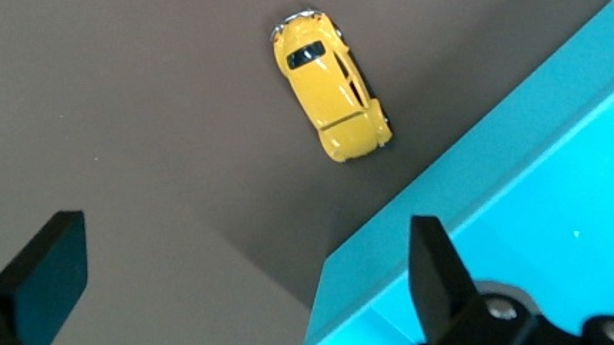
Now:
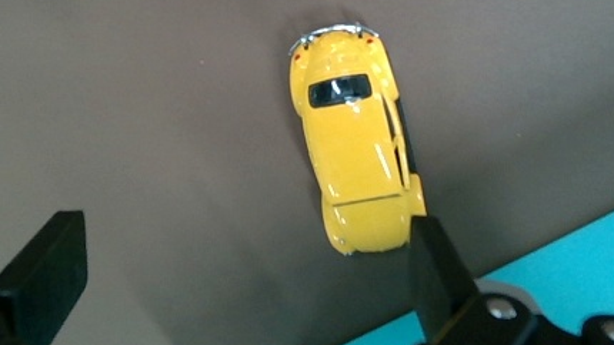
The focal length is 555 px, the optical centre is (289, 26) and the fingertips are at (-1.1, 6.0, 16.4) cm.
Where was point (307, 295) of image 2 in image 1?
[327, 198]
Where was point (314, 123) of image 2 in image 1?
[296, 79]
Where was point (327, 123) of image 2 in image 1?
[304, 77]
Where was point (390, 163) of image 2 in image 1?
[349, 94]
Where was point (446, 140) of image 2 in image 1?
[389, 71]
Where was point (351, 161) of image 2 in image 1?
[325, 98]
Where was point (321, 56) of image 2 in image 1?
[291, 36]
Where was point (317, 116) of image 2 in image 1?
[296, 74]
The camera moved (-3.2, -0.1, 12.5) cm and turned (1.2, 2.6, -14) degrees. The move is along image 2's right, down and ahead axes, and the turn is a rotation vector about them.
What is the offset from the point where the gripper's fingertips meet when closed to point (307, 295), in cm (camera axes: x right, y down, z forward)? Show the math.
Same point in image 1: (327, 198)
Lens distortion: small
With the camera's turn undone = (327, 198) rotated by (-1.2, -2.6, 14) degrees = (258, 212)
Disparity in y = 212 - 295 = -83 px
Pixels from centre = 212 - 26 = 186 px
Depth = (focal length × move down - pixels from centre × move ahead) / disparity = (555 × (-0.1) - 186 × 12.5) / (-83) = (-55.5 - 2325) / (-83) = -2380.5 / (-83) = 28.7 cm
Right of the camera ≈ 1.0 cm
Down from the camera ≈ 14.1 cm
Offset = (right, down, depth) - fingertips = (1.0, 14.1, 28.7) - (-1.1, 6.0, 16.4) = (2.1, 8.1, 12.3) cm
Is that point where the fingertips would close? no
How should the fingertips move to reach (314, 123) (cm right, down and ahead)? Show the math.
Same point in image 1: (296, 79)
Lens distortion: small
With the camera's turn undone = (296, 79) rotated by (-1.2, -2.6, 14) degrees = (257, 88)
Disparity in x = 257 - 314 = -57 px
Pixels from centre = 257 - 289 = -32 px
Depth = (focal length × move right - pixels from centre × move ahead) / disparity = (555 × (-3.2) - (-32) × 12.5) / (-57) = (-1776 - (-400)) / (-57) = -1376 / (-57) = 24.1 cm
Right of the camera = (x - centre x) × depth / focal length = (314 - 289) × 24.1 / 555 = 1.1 cm
Down from the camera = (y - centre y) × depth / focal length = (123 - 26) × 24.1 / 555 = 4.2 cm
Offset = (right, down, depth) - fingertips = (1.1, 4.2, 24.1) - (-1.1, 6.0, 16.4) = (2.2, -1.8, 7.7) cm
Is that point where the fingertips would close? no
